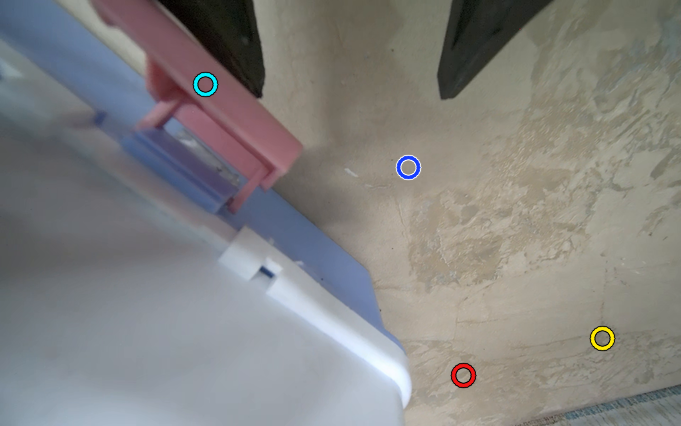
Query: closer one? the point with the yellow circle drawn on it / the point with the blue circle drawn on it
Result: The point with the blue circle drawn on it.
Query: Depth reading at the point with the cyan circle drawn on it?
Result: The depth is 6.1 cm.
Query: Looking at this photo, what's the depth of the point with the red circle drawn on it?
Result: I'd say 24.5 cm.
